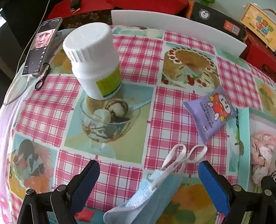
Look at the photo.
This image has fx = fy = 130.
The depth of the spot at [222, 139] exceeds that of the blue face mask located at [146, 201] by 53 mm.
The straight-line distance between the tray located at [243, 141] and the spot at [229, 152] is 29 mm.
The white bottle located at [95, 61] is at a depth of 110 mm.
The range from the camera to the tablecloth located at [128, 53] is 219 mm.
